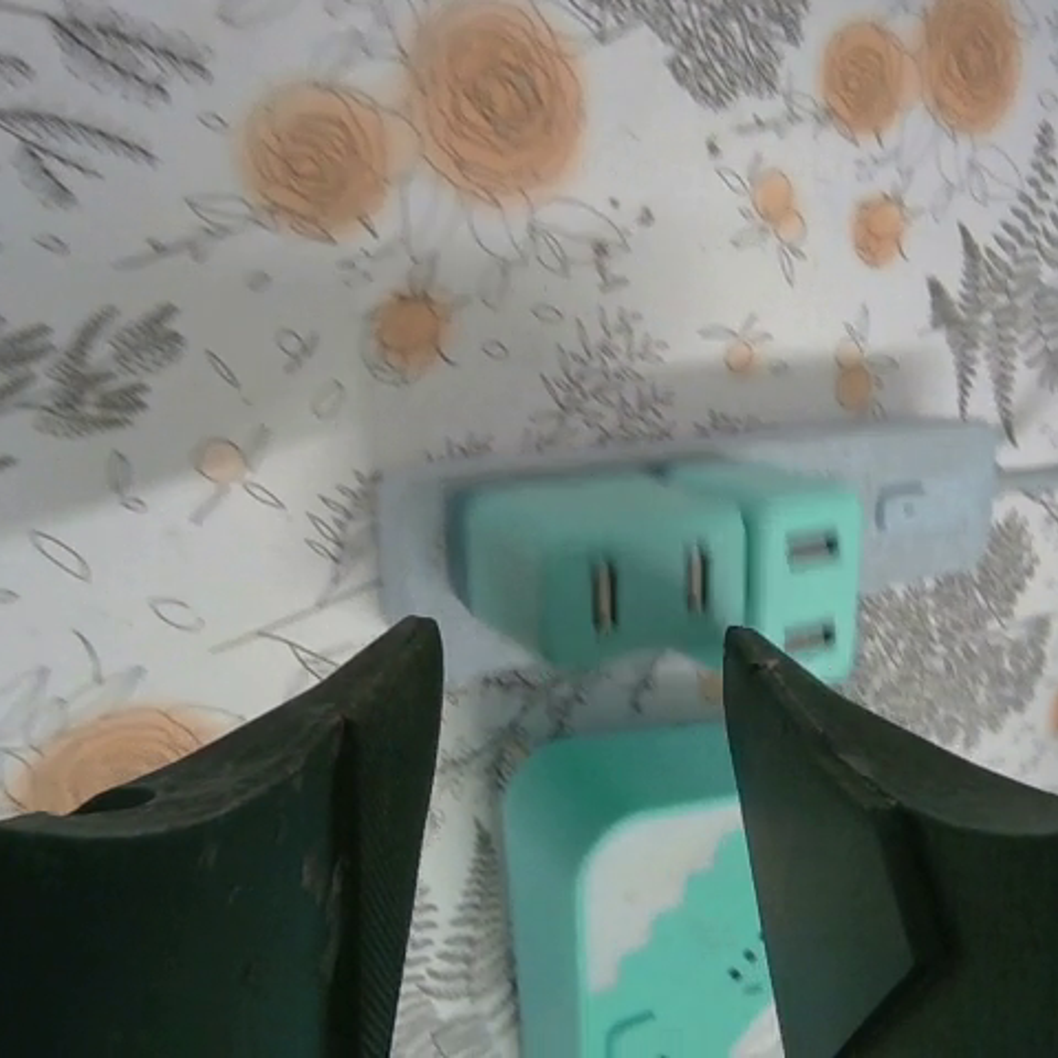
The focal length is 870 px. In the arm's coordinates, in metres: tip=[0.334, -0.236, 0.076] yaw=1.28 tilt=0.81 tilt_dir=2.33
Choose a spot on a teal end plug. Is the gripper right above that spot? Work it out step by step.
Teal end plug: pixel (605, 567)
Where the gripper would land: (580, 639)
Gap right in the image ≈ 0.001 m
Gap up in the image ≈ 0.015 m
Image right, in the arm's axes = (cos(yaw), sin(yaw)) = (cos(1.28), sin(1.28)) = (0.287, 0.958)
Image up, in the arm's axes = (-sin(yaw), cos(yaw)) = (-0.958, 0.287)
Move = gap right * image right + gap up * image up = 0.001 * (0.287, 0.958) + 0.015 * (-0.958, 0.287) = (-0.014, 0.005) m
Target = tip + move = (0.334, -0.236) + (-0.014, 0.005) = (0.320, -0.231) m
Length of the move = sqrt((-0.014)^2 + 0.005^2) = 0.015 m
Lined up (within 0.02 m)? 0.015 < 0.02, so yes
